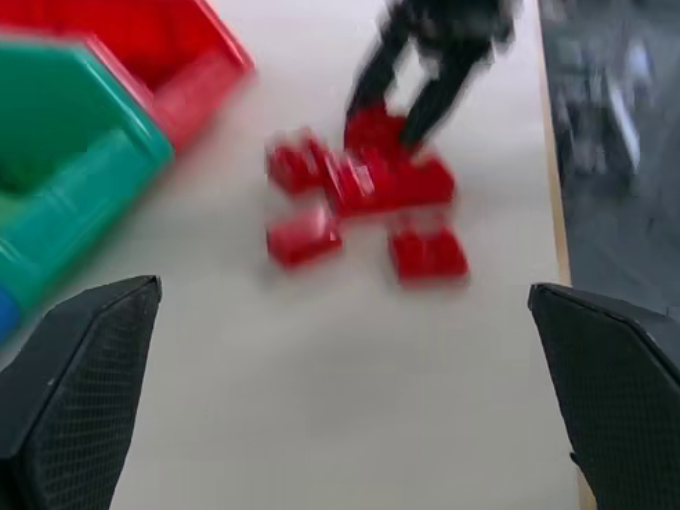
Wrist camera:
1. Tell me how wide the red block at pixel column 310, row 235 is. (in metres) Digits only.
0.02
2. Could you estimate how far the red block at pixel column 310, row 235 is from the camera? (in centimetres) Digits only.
26
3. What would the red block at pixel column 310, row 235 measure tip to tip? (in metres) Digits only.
0.04
